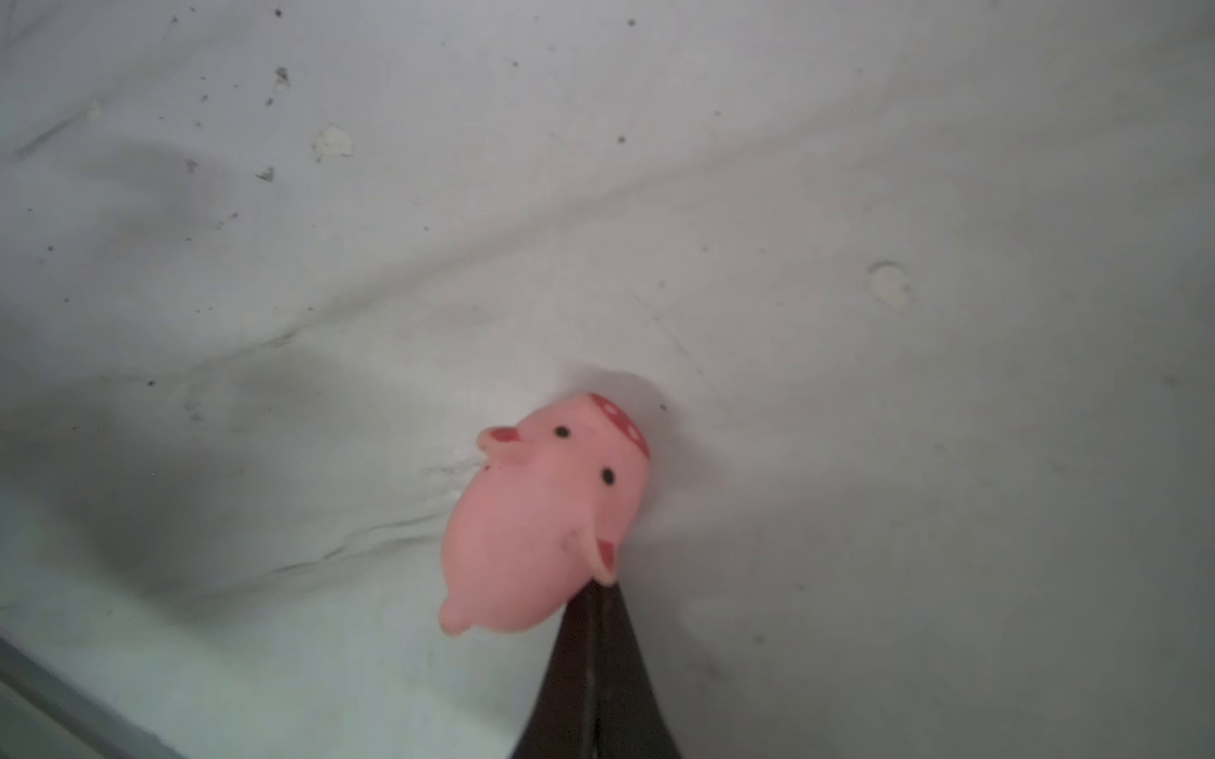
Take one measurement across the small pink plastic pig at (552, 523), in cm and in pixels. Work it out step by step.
Actual span: about 3.1 cm
Edges: (462, 495), (619, 545)
Span in pixels = sqrt((619 - 462)^2 + (545 - 495)^2) = 165 px
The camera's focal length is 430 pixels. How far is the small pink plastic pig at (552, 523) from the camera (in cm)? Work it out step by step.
Distance from the camera = focal length * actual span / span in pixels = 430 * 3.1 / 165 = 8.1 cm
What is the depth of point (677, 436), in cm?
9.3
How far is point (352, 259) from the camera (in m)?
0.112
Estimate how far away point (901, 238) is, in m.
0.082
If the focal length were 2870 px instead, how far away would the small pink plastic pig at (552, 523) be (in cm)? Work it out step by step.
Distance from the camera = focal length * actual span / span in pixels = 2870 * 3.1 / 165 = 53.9 cm
